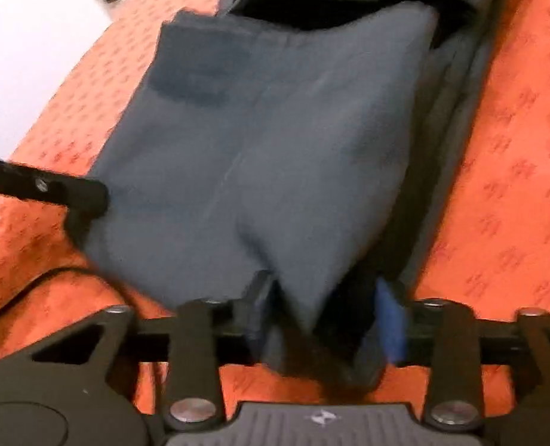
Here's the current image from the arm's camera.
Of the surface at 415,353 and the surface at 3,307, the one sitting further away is the surface at 3,307.
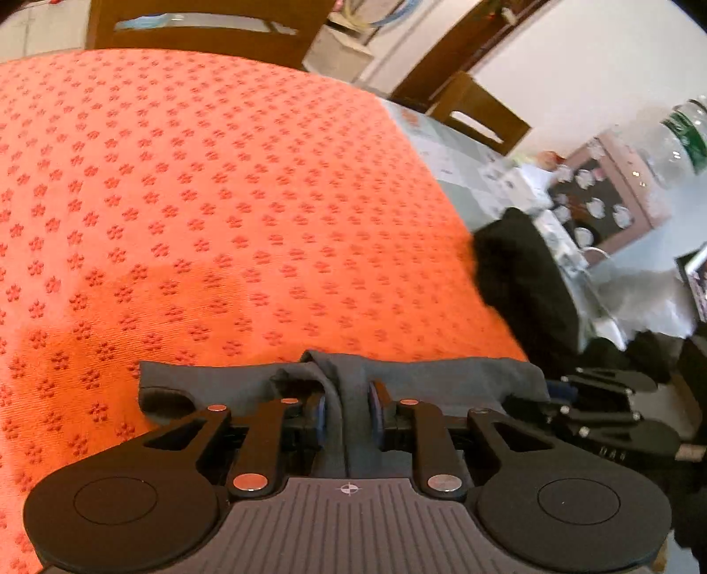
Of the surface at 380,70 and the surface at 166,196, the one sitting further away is the surface at 380,70.
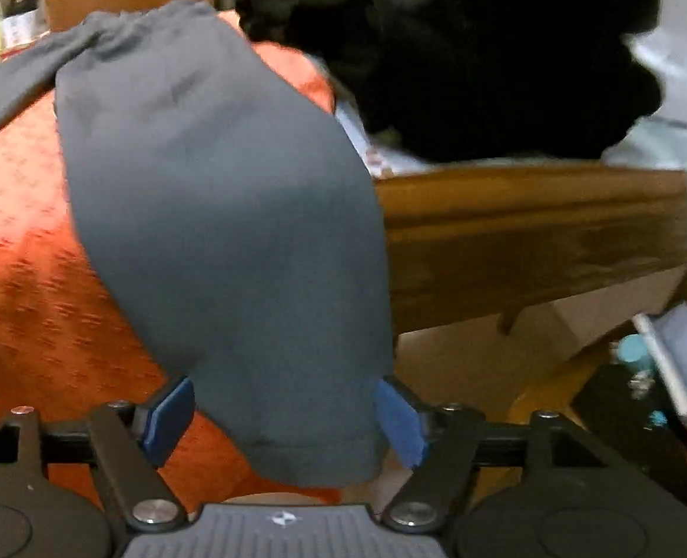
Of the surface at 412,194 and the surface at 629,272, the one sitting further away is the surface at 629,272.
